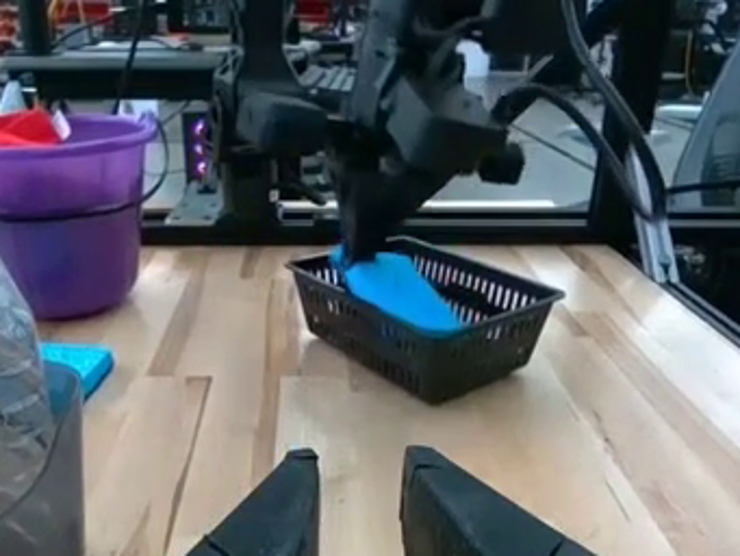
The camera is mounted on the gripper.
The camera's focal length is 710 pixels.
(1) If a tool sits on the left side of the blue sponge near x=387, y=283 in the camera's view and pushes it sideways, will the blue sponge move away from the gripper?
(A) yes (B) no
Solution: A
(2) From the camera's view, is it false that the blue sponge is to the left of the gripper?
(A) no (B) yes
Solution: B
